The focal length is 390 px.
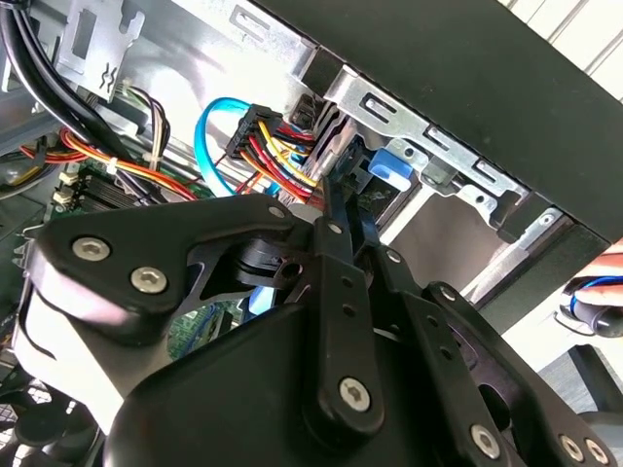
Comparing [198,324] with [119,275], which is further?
[198,324]

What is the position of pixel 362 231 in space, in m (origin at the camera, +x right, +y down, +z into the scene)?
(0.018, 0.000, 0.136)

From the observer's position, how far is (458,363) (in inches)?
3.24

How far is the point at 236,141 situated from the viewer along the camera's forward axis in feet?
0.516

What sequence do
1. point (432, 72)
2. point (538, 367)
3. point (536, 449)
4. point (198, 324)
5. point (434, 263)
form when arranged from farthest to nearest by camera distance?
point (538, 367) → point (198, 324) → point (434, 263) → point (432, 72) → point (536, 449)

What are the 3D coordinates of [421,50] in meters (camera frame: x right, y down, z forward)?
(0.032, -0.053, 0.112)

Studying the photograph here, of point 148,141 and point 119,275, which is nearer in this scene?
point 119,275

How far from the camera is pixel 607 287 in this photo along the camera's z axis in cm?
32.2

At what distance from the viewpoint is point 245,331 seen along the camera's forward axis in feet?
0.245

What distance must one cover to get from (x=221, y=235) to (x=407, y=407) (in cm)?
5.5

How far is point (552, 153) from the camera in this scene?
0.126 meters

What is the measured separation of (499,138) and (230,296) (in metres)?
0.098

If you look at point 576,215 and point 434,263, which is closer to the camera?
point 576,215

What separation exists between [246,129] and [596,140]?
0.402 feet

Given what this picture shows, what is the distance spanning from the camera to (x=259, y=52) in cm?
11.8

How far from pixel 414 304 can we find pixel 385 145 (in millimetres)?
67

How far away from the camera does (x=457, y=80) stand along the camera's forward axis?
0.116m

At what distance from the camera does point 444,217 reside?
0.802 feet

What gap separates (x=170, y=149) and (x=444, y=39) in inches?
9.86

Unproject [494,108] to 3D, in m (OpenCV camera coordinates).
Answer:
(0.058, -0.038, 0.120)

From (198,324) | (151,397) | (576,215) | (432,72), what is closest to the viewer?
(151,397)

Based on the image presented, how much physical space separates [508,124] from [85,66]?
0.749ft

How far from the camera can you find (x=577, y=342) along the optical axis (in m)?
0.415
